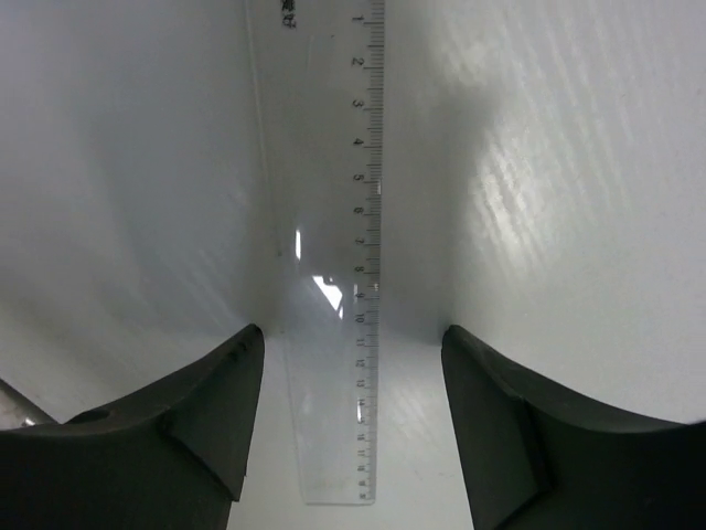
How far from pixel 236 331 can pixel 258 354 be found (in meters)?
0.02

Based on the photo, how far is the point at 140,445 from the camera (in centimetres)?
6.4

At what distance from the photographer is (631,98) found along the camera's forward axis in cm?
10.9

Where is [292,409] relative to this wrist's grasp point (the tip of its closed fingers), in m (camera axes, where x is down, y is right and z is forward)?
(0.032, -0.023, 0.020)

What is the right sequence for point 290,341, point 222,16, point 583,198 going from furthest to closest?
point 290,341
point 583,198
point 222,16

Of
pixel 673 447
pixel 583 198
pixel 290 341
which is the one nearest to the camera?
pixel 673 447

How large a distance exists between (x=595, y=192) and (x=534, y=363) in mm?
64

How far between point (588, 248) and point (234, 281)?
0.11 metres

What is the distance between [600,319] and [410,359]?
65 mm

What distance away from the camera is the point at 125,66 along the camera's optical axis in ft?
0.35

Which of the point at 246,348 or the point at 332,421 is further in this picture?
the point at 332,421

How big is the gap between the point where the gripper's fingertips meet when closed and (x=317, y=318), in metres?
0.01

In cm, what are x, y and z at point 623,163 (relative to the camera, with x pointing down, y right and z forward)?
(-2.8, 7.3, 11.7)

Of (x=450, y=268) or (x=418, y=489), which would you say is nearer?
(x=450, y=268)

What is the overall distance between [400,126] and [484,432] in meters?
0.08

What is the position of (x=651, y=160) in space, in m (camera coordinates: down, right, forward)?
(-0.029, 0.080, 0.117)

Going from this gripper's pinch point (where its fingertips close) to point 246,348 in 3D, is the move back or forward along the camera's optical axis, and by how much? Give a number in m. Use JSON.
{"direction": "back", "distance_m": 0.024}

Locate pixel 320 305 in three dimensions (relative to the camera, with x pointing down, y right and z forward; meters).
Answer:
(0.012, -0.012, 0.143)

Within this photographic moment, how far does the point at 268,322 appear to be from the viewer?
14.7 cm

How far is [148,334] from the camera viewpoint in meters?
0.15

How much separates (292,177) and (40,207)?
0.254ft

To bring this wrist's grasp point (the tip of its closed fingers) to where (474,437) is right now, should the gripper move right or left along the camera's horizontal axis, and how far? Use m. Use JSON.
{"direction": "right", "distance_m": 0.032}

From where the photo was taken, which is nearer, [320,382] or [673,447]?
[673,447]

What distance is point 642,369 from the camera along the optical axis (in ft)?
0.51

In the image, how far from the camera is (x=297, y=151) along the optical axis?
4.65 inches

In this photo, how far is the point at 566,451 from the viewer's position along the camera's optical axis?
62 millimetres

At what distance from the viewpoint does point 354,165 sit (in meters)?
0.12
